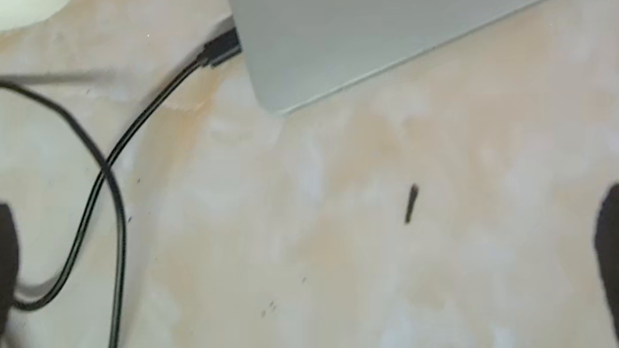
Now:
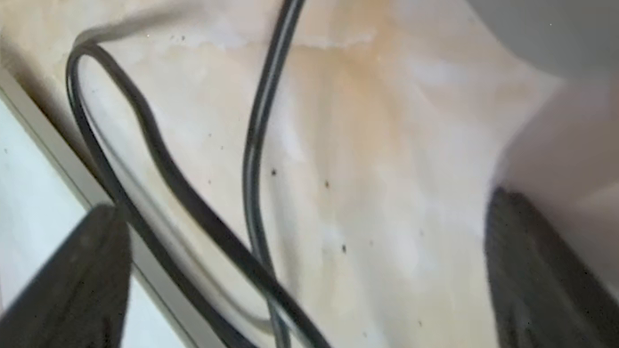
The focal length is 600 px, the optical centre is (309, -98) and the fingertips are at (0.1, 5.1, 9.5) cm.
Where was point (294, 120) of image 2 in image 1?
[137, 144]
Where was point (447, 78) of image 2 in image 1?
[225, 128]
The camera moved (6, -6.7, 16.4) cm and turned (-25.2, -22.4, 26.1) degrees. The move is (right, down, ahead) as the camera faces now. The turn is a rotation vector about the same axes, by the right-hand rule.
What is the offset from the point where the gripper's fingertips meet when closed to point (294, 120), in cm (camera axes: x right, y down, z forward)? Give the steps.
Same point in image 1: (137, 144)
Lens distortion: small
Corrected for the turn = (137, 144) rotated by (25.2, 22.4, -26.1) degrees = (432, -133)
Shift in y = -133 - 120 = -253 px
Pixels from centre = -133 - (-98) = -35 px
Depth = (focal length · move down - pixels from centre · move ahead) / shift = (600 · (-6.7) - (-35) · 16.4) / (-253) = (-4020 - (-574)) / (-253) = -3446 / (-253) = 13.6 cm
Right of the camera ≈ -0.3 cm
Down from the camera ≈ 4.6 cm
From the fingertips = (right, down, depth) - fingertips = (-0.3, 4.6, 13.6) - (0.1, 5.1, 9.5) = (-0.4, -0.5, 4.1) cm
Would the fingertips close on that exact spot? no
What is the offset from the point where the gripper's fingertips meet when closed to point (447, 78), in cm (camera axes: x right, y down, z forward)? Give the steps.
Same point in image 1: (225, 128)
Lens distortion: small, but non-square pixels can throw off triangulation
Depth ≈ 10.0 cm
Right of the camera ≈ 2.3 cm
Down from the camera ≈ 2.7 cm
From the fingertips = (right, down, depth) - fingertips = (2.3, 2.7, 10.0) - (0.1, 5.1, 9.5) = (2.2, -2.4, 0.5) cm
Would the fingertips close on that exact spot? no
